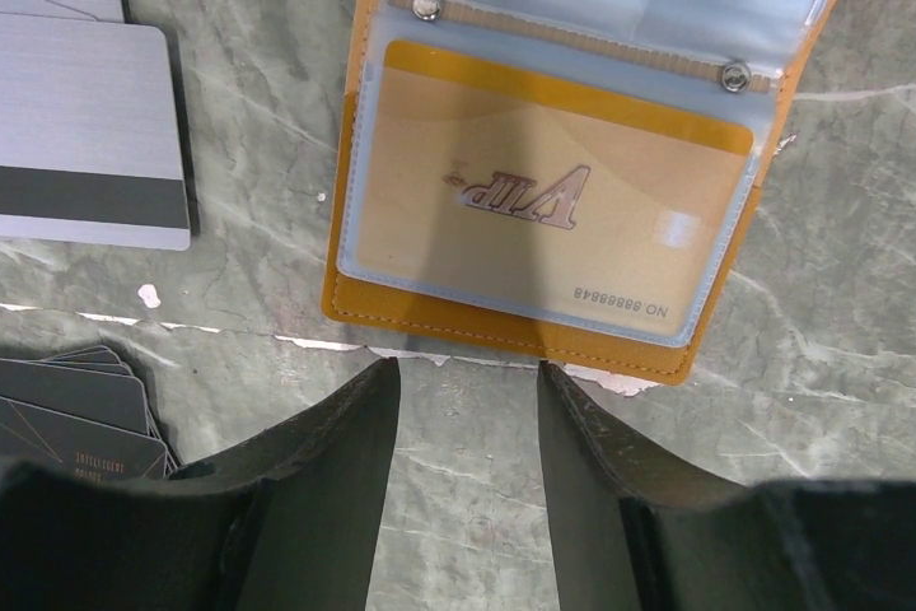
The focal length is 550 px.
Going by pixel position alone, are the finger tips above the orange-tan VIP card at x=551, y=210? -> No.
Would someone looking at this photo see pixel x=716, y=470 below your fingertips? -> Yes.
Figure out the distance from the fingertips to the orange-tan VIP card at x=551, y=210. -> Measured from the fingertips, the orange-tan VIP card at x=551, y=210 is 4.9 cm away.
